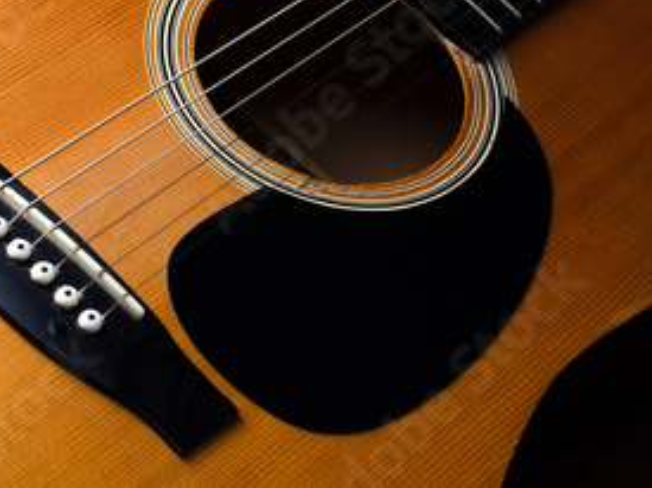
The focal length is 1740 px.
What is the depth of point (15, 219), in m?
0.569
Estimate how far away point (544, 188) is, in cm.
61.7
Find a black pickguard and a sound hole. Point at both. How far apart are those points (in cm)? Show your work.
Black pickguard: pixel (363, 290), depth ~ 58.3 cm
Sound hole: pixel (328, 76), depth ~ 65.9 cm
Gap in the image plane ~ 7.4 cm
Depth gap = 65.9 - 58.3 = 7.6 cm
Total distance = sqrt(gap in the image plane**2 + depth gap**2) = sqrt(7.4**2 + 7.6**2) = 10.6 cm
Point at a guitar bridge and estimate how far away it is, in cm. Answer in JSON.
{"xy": [46, 278], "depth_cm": 56.1}
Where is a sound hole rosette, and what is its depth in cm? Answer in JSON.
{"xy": [235, 148], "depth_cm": 59.8}
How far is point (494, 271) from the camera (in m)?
0.596
